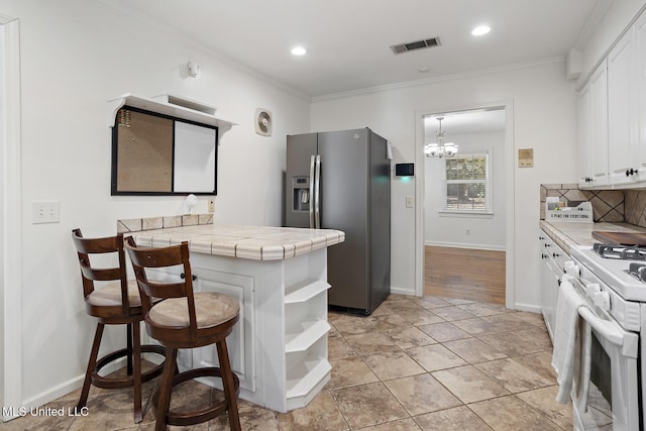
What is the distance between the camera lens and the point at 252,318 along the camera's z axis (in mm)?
1801

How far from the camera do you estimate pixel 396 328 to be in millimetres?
2963

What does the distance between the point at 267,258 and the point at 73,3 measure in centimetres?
198

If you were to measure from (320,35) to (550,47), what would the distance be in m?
2.06

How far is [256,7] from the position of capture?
7.63 feet

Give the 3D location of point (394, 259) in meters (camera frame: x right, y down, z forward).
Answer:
(0.85, 0.53, 3.99)

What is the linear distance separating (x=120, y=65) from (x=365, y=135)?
204cm

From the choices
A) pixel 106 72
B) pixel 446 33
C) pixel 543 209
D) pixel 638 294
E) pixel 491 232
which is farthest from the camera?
pixel 491 232

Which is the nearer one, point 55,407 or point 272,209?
point 55,407

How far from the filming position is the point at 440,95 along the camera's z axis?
372cm

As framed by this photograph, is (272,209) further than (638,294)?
Yes

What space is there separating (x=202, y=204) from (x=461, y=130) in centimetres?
567

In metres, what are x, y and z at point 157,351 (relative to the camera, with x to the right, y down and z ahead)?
(-1.03, 0.85, 2.07)

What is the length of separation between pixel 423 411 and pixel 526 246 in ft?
7.45

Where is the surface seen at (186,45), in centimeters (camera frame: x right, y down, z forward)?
(-112, -139, 272)

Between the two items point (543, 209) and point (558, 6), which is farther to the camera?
point (543, 209)

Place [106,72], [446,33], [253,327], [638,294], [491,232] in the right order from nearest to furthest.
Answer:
[638,294], [253,327], [106,72], [446,33], [491,232]

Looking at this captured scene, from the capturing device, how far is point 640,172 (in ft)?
5.96

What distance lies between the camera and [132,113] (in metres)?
2.30

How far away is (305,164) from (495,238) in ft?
16.8

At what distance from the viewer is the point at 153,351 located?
6.79 ft

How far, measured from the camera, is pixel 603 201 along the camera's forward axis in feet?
10.0

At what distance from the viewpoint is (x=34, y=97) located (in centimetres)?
183
